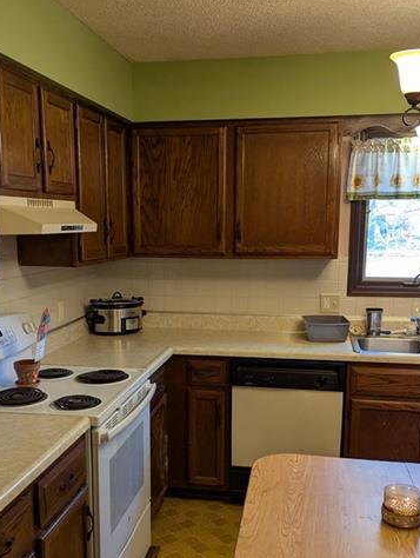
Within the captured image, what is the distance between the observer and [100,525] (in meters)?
2.18

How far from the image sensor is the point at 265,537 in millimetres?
1515

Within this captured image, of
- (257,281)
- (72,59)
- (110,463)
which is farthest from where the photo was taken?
(257,281)

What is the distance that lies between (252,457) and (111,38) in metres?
2.36

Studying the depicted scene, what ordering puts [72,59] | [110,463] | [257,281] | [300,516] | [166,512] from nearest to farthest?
[300,516] < [110,463] < [72,59] < [166,512] < [257,281]

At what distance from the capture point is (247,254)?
3711 mm

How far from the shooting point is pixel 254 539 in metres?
1.50

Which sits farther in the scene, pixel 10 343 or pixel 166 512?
pixel 166 512

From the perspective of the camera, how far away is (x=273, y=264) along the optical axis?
13.0ft

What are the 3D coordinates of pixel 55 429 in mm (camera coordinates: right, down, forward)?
(-506, 492, 1976)

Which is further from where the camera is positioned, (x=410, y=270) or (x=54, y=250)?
(x=410, y=270)

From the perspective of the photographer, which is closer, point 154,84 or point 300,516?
point 300,516

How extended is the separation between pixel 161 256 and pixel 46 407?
1728 mm

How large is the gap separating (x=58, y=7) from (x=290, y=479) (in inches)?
84.2

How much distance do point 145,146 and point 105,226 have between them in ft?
2.26

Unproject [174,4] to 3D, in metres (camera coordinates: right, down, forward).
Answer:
(-0.16, -1.17, 2.78)

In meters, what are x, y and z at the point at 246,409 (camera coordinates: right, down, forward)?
(0.20, 0.73, 3.42)

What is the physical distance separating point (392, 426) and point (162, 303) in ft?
5.36

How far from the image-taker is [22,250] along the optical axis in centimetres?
294

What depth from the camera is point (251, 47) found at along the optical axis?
3497 millimetres

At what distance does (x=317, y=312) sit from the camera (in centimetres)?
393

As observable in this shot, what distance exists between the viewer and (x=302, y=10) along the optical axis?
2.90 metres

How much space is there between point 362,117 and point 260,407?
5.80 feet
